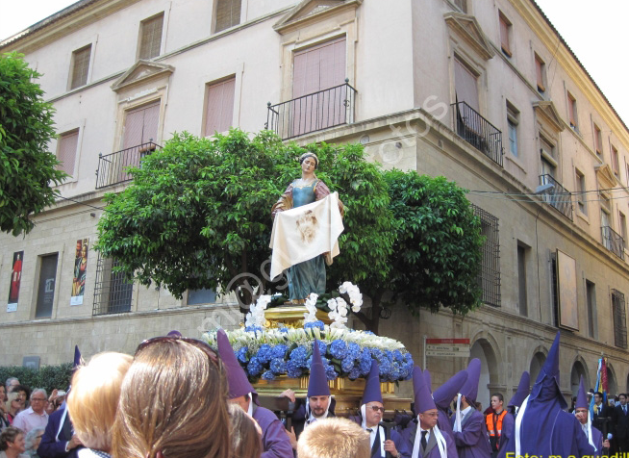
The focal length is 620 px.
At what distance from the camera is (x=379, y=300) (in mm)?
13422

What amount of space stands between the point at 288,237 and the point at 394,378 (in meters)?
2.02

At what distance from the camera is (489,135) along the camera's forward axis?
18.1 meters

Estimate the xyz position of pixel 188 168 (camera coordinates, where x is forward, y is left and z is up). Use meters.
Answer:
(11.63, 2.36, 1.12)

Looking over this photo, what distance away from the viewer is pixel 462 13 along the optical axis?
1720 cm

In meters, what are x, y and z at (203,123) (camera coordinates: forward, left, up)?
(18.46, 3.29, 3.12)

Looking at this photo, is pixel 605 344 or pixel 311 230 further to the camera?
pixel 605 344

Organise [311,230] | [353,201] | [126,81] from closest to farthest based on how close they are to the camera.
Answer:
[311,230] < [353,201] < [126,81]

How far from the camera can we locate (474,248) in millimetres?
13521

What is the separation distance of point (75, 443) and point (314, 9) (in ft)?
51.7

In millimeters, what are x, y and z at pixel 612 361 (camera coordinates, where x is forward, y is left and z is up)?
(25997, -12554, -5578)

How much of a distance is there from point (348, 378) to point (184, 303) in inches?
473

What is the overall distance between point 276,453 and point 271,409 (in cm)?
191

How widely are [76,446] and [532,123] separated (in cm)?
2103

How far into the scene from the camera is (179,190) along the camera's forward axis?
1136 centimetres

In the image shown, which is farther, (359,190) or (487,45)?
(487,45)

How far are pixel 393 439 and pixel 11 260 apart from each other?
20.6 metres

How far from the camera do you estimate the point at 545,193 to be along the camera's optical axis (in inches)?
821

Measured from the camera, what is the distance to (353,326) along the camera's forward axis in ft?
44.7

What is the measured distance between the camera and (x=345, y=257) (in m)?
11.1

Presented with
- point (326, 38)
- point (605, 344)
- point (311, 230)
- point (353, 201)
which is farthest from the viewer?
point (605, 344)

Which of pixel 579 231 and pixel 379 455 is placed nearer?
pixel 379 455

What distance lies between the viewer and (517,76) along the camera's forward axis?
68.3ft
